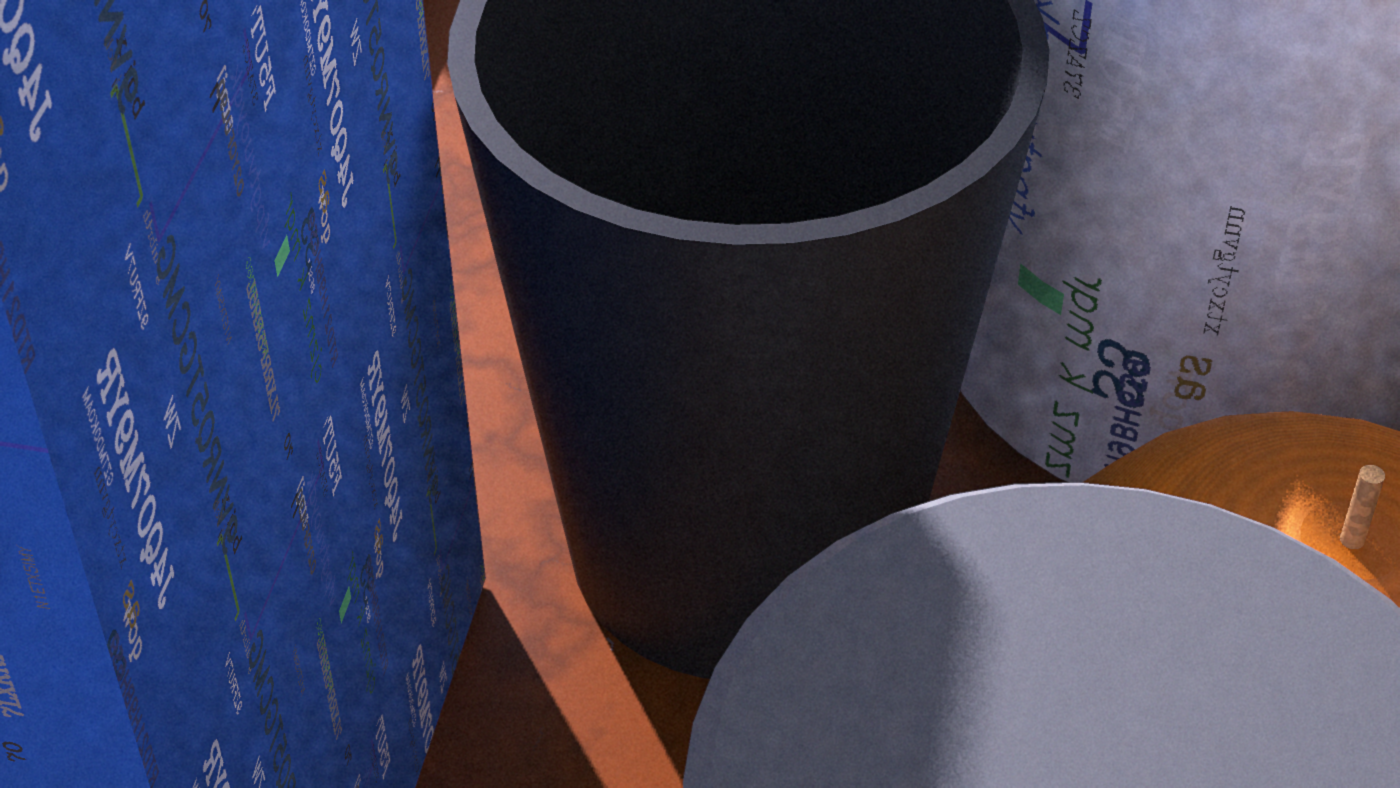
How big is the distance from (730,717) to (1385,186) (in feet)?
0.492

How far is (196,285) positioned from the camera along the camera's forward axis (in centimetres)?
19.9

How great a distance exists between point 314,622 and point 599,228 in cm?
5.1

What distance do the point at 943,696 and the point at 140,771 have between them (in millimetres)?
77

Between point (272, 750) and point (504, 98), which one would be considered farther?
point (504, 98)

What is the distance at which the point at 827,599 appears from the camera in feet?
0.561

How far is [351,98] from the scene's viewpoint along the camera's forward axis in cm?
23.4

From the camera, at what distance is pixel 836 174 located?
311 millimetres

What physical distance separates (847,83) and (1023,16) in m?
0.037

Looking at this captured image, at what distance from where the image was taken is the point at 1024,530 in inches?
6.91

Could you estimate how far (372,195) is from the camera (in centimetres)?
24.6

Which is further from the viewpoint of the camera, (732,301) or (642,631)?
(642,631)

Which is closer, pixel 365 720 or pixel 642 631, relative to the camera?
pixel 365 720

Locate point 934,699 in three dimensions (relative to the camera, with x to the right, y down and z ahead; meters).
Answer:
(0.016, 0.021, 0.165)

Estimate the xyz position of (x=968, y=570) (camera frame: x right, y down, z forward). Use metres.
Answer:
(0.020, 0.013, 0.173)

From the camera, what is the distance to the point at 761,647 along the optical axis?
0.552ft

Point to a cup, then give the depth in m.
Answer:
[730, 335], 0.255 m

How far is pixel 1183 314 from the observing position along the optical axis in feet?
0.982
